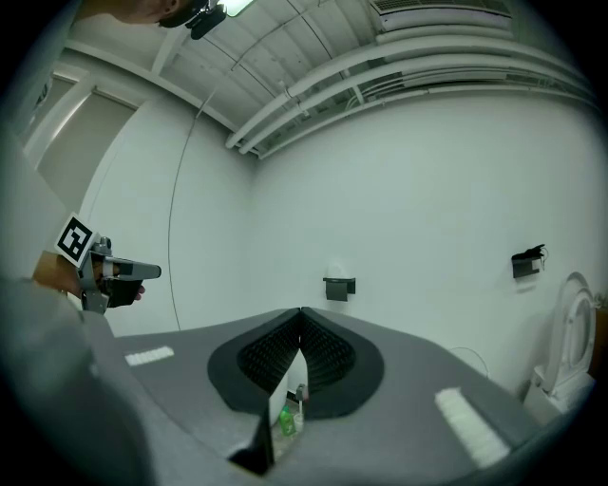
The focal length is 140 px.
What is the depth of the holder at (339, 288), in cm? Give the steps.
True size ~ 21.9 cm
Edges: (324, 289), (355, 290)
Apparent size = sqrt((355 - 324)**2 + (290 - 289)**2) = 31 px
Distance = focal length * true size / apparent size = 140 * 21.9 / 31 = 98.9 cm
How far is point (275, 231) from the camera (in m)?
1.515
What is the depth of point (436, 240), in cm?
70.1
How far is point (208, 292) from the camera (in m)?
1.381
